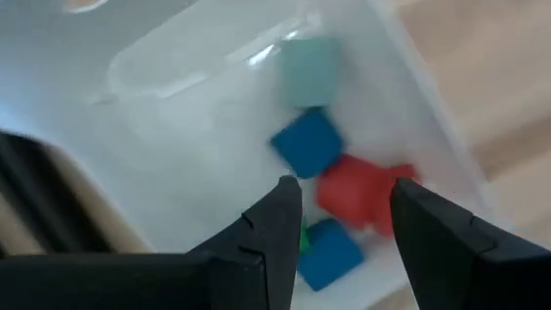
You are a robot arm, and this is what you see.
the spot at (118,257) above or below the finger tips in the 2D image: below
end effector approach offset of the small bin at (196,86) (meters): 0.088
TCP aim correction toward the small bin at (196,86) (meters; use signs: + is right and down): -0.080, -0.020
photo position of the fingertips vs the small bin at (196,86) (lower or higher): lower
